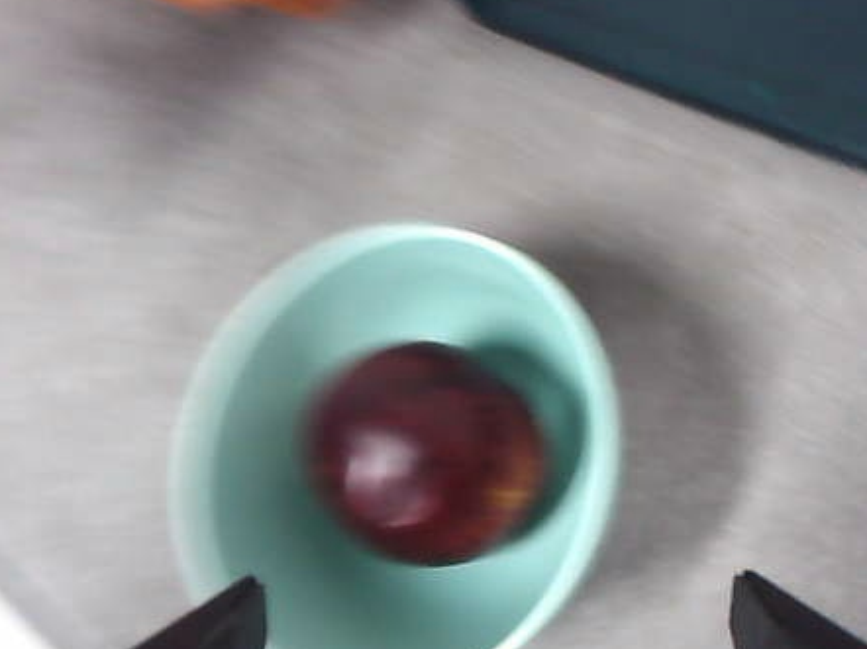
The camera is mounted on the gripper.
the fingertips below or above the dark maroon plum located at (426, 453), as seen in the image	below
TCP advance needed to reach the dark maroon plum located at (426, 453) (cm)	9.4
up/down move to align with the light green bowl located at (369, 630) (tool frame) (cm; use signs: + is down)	7.4
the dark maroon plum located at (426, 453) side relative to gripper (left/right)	left
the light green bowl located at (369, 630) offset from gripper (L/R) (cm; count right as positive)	-3.5
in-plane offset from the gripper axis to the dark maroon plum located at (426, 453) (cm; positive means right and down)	[-1.8, 2.1]
